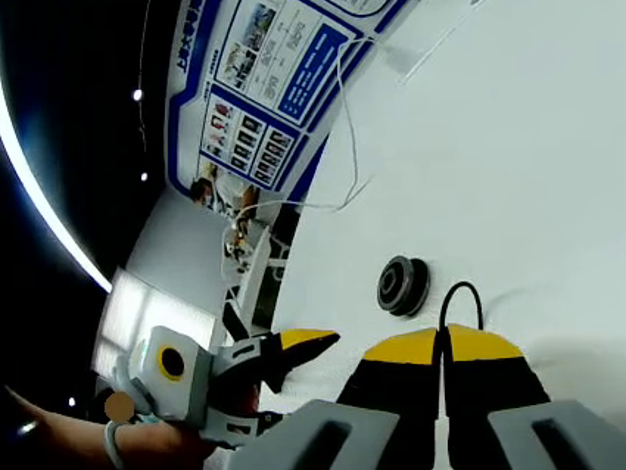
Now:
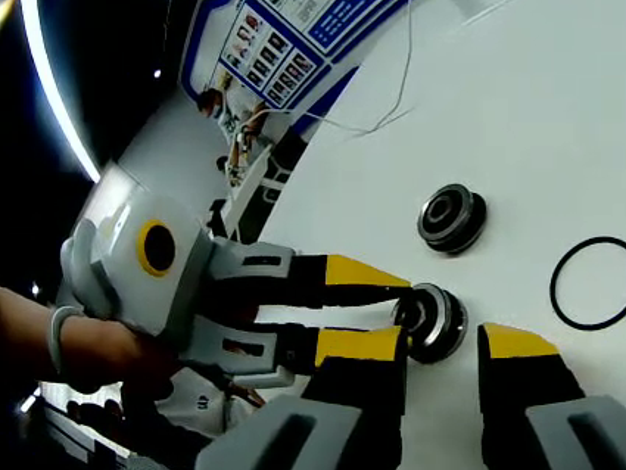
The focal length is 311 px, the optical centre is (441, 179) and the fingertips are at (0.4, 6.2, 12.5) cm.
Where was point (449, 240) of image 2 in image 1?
[402, 306]
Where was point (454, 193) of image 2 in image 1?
[397, 265]
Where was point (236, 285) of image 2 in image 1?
[230, 373]
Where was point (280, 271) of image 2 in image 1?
[255, 352]
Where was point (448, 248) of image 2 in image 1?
[405, 311]
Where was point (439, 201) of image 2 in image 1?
[388, 274]
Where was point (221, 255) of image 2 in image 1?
[217, 360]
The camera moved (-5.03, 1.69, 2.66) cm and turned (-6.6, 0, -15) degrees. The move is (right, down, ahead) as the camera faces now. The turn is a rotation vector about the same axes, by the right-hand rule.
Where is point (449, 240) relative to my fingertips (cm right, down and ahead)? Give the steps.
In image 1: (402, 306)
Lens distortion: too large to triangulate
Estimated depth ≈ 17.9 cm
Right of the camera = (x - centre x) * depth / focal length = (449 - 441) * 17.9 / 311 = 0.5 cm
Down from the camera = (y - centre y) * depth / focal length = (240 - 179) * 17.9 / 311 = 3.5 cm
Offset = (right, down, depth) - fingertips = (0.5, 3.5, 17.9) - (0.4, 6.2, 12.5) = (0.1, -2.7, 5.4) cm
Between the fingers? no
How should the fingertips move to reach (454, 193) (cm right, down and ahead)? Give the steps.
In image 1: (397, 265)
Lens distortion: small
Corrected for the turn = (397, 265) rotated by (6.6, 0, 15) degrees = (382, 214)
Parallax in x = 382 - 454 = -72 px
Pixels from centre = 382 - 441 = -59 px
Depth = (focal length * move right - pixels from centre * move ahead) / parallax = (311 * (-5.03) - (-59) * 2.66) / (-72) = (-1564.33 - (-156.94)) / (-72) = -1407.39 / (-72) = 19.5 cm
Right of the camera = (x - centre x) * depth / focal length = (454 - 441) * 19.5 / 311 = 0.8 cm
Down from the camera = (y - centre y) * depth / focal length = (193 - 179) * 19.5 / 311 = 0.9 cm
Offset = (right, down, depth) - fingertips = (0.8, 0.9, 19.5) - (0.4, 6.2, 12.5) = (0.4, -5.3, 7.0) cm
Between the fingers? no
